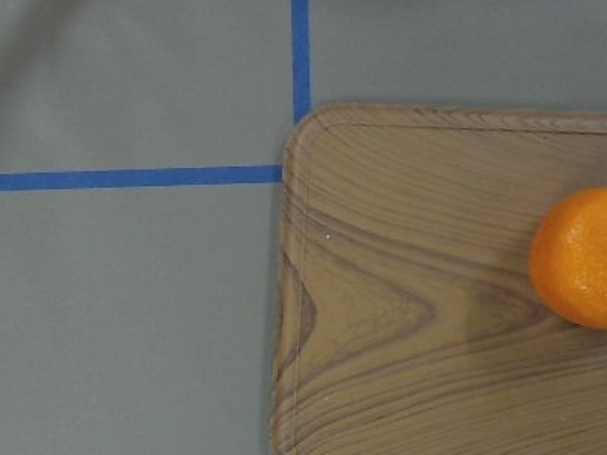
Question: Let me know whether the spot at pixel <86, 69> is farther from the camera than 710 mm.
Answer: no

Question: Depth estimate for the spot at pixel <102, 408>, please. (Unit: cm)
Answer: 39.1 cm

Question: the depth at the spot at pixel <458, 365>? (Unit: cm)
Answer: 38.0 cm

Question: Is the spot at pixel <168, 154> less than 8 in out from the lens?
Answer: no

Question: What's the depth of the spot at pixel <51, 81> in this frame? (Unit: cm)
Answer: 41.5 cm

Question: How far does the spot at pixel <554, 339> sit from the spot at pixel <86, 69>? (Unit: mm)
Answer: 304 mm

